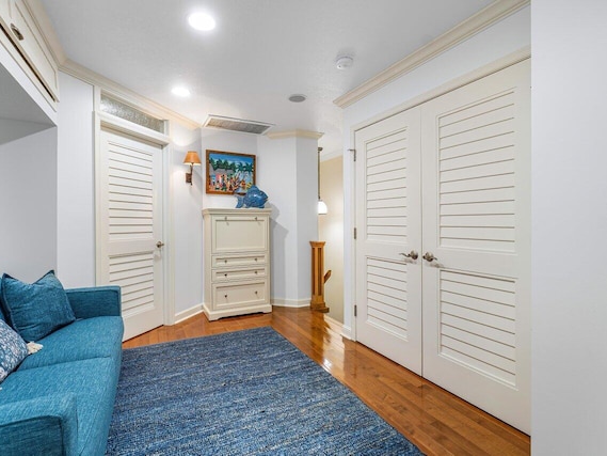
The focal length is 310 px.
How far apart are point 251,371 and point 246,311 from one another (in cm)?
146

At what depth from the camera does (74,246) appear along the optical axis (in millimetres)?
2420

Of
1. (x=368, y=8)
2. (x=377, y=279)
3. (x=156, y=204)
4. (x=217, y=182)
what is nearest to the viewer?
(x=368, y=8)

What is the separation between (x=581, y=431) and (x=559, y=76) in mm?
1178

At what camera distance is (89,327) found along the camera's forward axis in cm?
190

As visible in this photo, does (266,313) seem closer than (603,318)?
No

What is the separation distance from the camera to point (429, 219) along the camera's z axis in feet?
7.13

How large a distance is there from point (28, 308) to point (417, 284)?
2.46 meters

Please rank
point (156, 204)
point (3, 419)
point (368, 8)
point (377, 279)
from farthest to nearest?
point (156, 204) > point (377, 279) > point (368, 8) > point (3, 419)

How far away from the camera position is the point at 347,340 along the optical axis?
9.62 feet

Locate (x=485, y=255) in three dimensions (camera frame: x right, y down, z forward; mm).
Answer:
(1074, 164, 1831)

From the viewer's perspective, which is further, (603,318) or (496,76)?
(496,76)

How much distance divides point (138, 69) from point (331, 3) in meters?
1.64

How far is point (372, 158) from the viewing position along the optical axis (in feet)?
8.72

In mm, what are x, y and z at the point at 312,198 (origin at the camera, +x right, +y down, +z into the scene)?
(115, -410, 4233)

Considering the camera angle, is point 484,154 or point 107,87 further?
point 107,87

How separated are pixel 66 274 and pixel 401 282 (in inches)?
103

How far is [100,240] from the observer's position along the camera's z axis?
8.62 ft

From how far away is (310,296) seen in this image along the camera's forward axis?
4.21 meters

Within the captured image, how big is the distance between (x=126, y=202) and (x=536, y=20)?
124 inches

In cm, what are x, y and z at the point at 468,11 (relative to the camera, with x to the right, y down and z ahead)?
(95, -124, 178)

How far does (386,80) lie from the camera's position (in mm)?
2500

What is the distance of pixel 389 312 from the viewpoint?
2.52 meters
